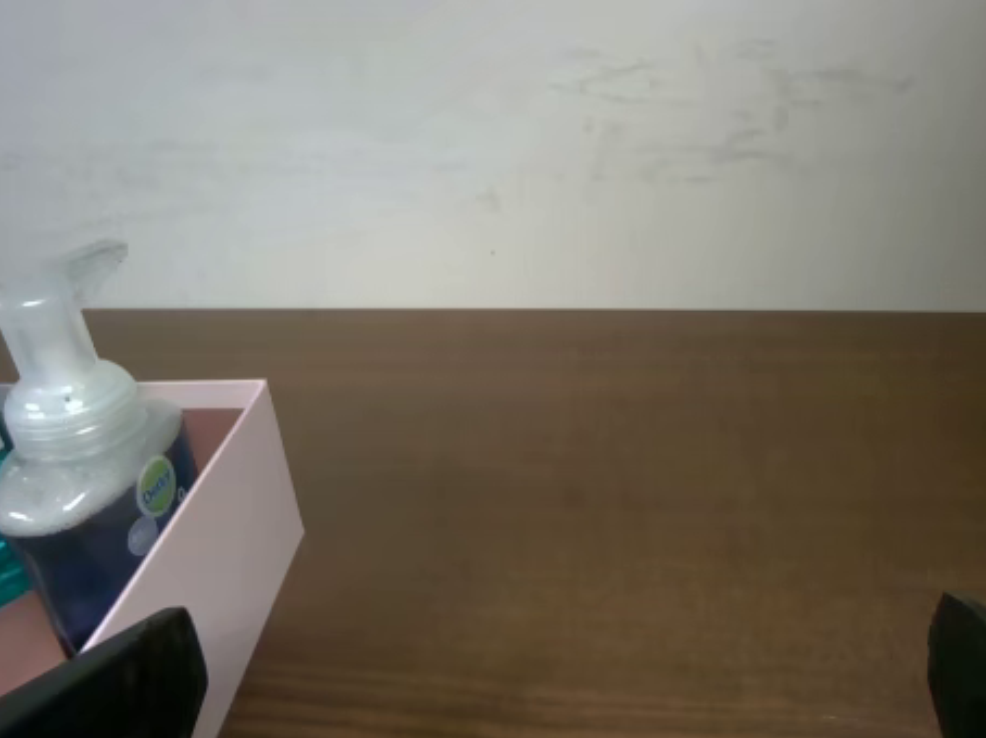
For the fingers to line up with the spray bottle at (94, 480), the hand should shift 6.2 inches left.
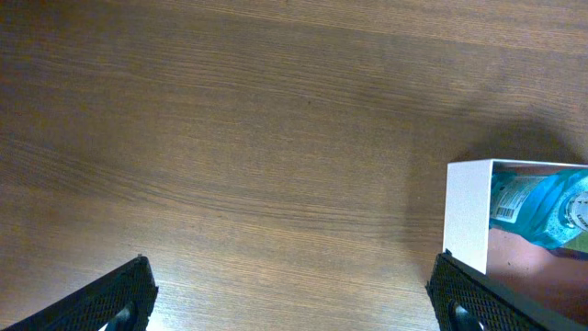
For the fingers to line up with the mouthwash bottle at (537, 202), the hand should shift 8.9 inches right.
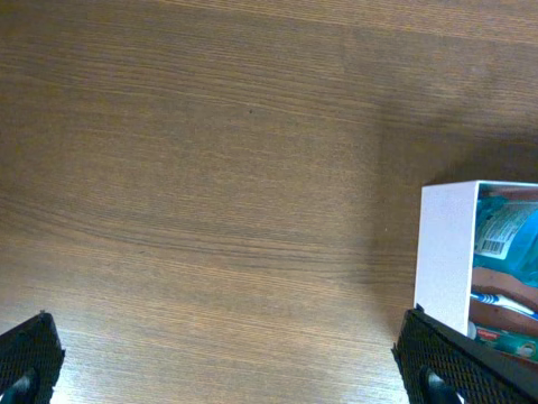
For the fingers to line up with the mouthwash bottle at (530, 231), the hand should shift 8.9 inches right.
